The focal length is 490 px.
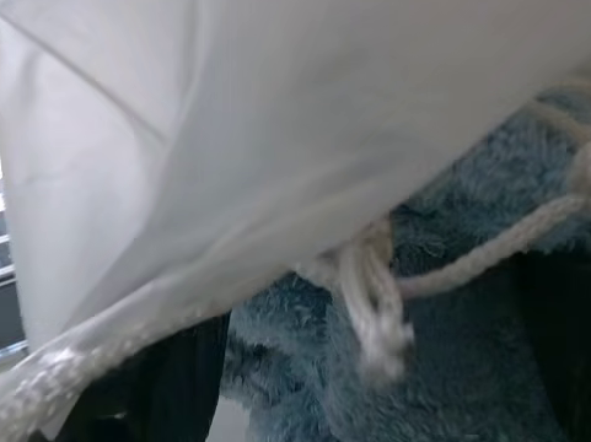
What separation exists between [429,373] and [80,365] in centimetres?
5.5

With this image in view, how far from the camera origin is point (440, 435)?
81 mm

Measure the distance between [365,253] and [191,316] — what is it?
0.028 metres

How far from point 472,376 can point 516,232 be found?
0.027m

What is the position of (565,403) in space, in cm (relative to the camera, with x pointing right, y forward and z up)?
(4.1, 7.0, -2.7)

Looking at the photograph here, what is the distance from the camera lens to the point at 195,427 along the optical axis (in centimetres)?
7.6

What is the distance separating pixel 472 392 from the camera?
3.21 inches

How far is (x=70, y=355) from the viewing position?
0.063 meters

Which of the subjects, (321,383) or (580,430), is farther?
(321,383)

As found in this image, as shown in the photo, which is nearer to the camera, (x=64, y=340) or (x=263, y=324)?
(x=64, y=340)

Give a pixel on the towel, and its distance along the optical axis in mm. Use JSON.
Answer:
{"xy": [455, 415], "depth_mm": 81}

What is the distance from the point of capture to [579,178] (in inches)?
2.77

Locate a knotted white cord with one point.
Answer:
(514, 236)

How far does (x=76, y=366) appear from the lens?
0.205ft

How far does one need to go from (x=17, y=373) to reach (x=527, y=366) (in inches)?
3.06

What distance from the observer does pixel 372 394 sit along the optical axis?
0.083 metres

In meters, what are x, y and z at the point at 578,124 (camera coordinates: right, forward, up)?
(0.044, 0.072, 0.015)

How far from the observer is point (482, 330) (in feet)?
0.272
